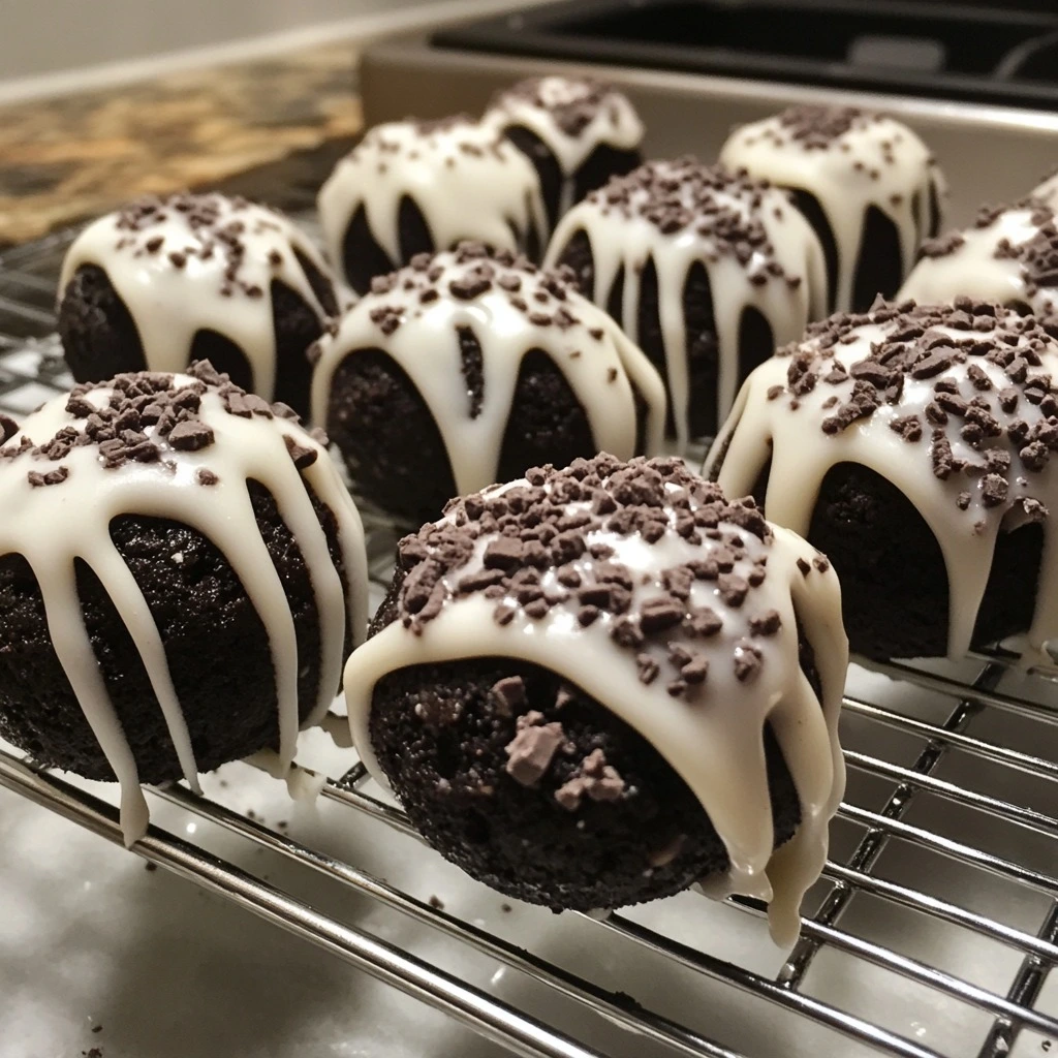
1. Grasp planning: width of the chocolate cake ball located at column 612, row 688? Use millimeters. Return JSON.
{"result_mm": 44}
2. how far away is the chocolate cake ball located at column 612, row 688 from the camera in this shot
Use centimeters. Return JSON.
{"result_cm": 17.0}
